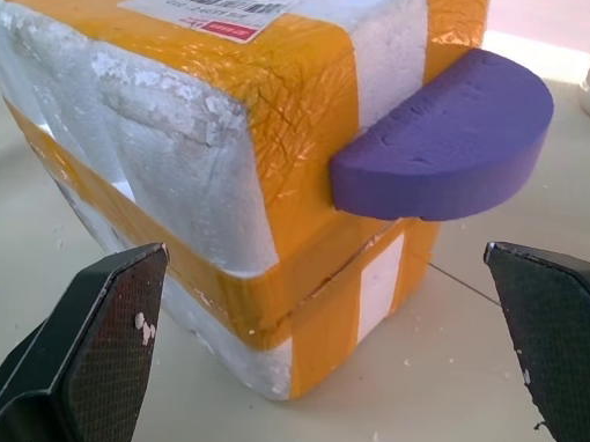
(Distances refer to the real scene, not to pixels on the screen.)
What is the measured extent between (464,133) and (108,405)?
117 mm

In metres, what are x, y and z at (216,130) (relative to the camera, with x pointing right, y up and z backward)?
(-0.018, 0.020, -0.102)

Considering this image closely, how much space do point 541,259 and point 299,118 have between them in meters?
0.060

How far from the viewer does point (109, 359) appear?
0.222 feet

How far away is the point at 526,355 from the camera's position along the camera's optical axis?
91 millimetres

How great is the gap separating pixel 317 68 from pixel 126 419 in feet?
0.279

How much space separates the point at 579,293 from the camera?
76mm

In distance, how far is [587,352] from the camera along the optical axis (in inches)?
2.88

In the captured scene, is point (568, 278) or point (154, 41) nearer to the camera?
point (568, 278)

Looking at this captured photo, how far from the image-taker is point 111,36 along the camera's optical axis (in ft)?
0.418

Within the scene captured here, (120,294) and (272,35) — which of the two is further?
(272,35)

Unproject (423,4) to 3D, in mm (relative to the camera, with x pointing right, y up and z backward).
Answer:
(36, 61, -133)

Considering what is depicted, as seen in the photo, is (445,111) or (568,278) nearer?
(568,278)

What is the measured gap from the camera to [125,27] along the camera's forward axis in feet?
0.425

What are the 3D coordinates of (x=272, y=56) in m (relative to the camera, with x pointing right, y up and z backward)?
(-0.005, 0.038, -0.106)

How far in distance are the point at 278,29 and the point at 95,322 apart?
0.085m

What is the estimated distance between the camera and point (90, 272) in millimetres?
76

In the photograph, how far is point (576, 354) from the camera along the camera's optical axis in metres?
0.075

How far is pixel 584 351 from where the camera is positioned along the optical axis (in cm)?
7.3

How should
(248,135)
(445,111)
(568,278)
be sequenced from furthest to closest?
(445,111) → (248,135) → (568,278)

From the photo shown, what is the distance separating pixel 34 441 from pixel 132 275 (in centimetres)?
3.0

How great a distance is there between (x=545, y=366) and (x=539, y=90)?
99mm

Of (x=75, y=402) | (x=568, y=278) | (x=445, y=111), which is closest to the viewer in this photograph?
(x=75, y=402)
